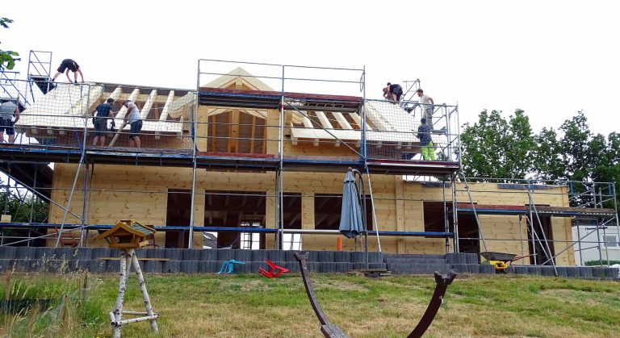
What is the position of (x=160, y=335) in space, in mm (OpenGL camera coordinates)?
(-1845, -2049, -7426)

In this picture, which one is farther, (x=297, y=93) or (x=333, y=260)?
(x=297, y=93)

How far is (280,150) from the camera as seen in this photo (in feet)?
60.8

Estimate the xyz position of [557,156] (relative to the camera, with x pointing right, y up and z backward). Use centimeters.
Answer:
(1911, 94, -4656)

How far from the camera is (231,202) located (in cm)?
2269

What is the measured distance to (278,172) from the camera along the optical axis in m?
19.1

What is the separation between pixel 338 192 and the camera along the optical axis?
20.1 meters

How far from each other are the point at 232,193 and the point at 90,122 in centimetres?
501

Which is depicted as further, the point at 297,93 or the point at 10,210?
the point at 10,210

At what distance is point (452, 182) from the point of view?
19766mm

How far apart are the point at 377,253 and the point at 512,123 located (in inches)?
1170

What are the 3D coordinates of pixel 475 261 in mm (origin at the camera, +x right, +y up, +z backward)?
(4554, -2548, -16547)

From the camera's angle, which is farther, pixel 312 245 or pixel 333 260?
pixel 312 245

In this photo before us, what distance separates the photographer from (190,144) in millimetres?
19500

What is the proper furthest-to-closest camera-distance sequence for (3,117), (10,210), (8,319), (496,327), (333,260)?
(10,210), (3,117), (333,260), (496,327), (8,319)

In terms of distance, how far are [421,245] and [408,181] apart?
2.23 m

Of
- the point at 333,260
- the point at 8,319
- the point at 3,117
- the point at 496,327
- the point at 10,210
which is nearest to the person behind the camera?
the point at 8,319

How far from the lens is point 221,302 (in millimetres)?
10133

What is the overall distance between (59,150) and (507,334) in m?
13.6

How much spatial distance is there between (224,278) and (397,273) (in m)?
4.58

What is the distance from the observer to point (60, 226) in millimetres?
17328

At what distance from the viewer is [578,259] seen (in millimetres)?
37312

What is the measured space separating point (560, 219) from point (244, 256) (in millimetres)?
12895
